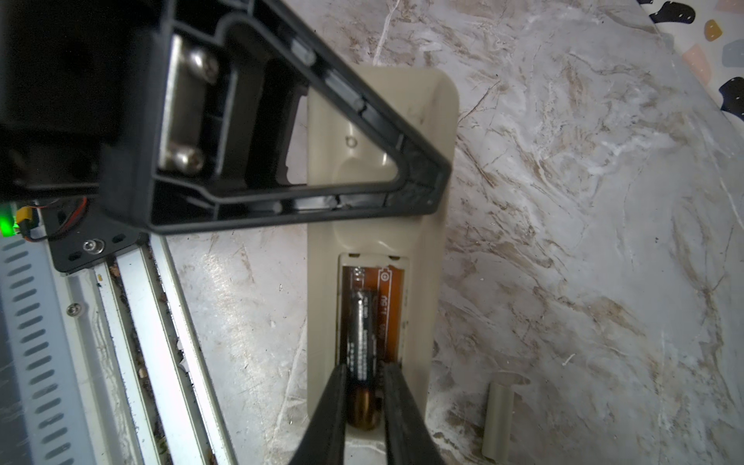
In the camera picture, the vertical way to aim at the batteries at (362,322) is up.
In the camera picture, the vertical way to aim at the remote control at (427,257) is up.
Depth-wise, along the approach, the remote control at (427,257) lies in front of the fingers by 0.5 in.
From the hand's current position, the remote control at (427,257) is to the right.
